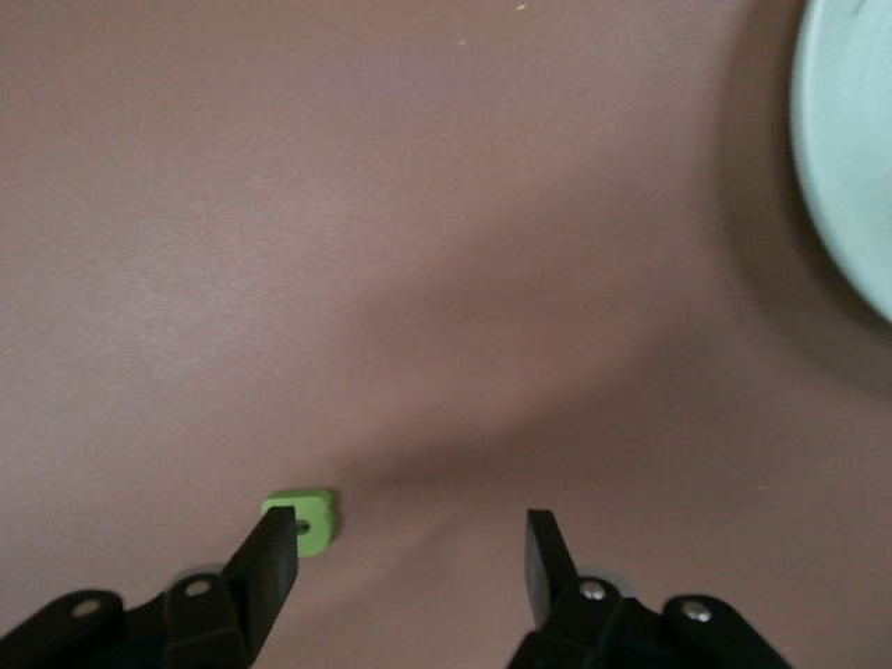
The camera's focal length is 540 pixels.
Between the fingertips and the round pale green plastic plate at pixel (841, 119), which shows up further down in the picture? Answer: the fingertips
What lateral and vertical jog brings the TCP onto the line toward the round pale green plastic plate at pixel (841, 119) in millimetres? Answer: 147 mm to the right, 132 mm up
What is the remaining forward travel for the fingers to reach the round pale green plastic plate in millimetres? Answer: 36 mm
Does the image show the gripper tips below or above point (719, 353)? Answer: below
